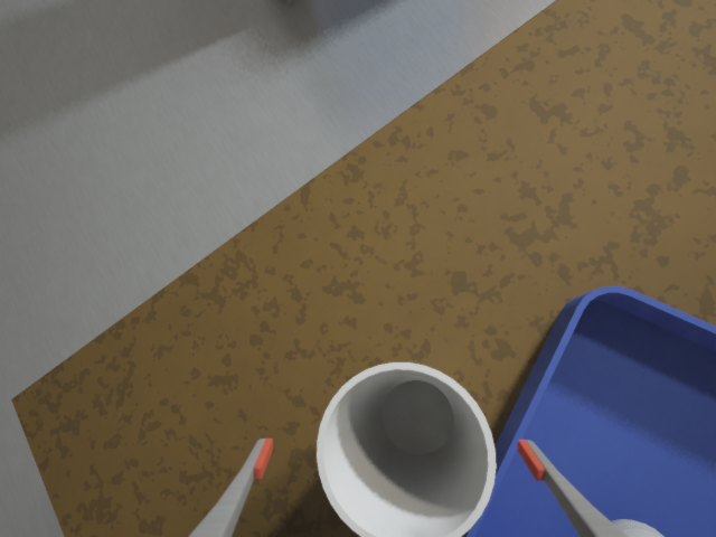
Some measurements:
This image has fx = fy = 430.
Input: Find the distance between the cup at pixel (406, 453) and the camera.
Output: 27cm.
Input: Find the distance between the tray at pixel (614, 421) and the camera.
Output: 26cm.
Input: Find the distance between pixel (507, 145) and the camera.
Output: 31cm.
Input: Find the distance between pixel (348, 48) and the camera.
Output: 125cm.
Input: Find the distance between pixel (647, 509) and the camera.
Output: 25cm.
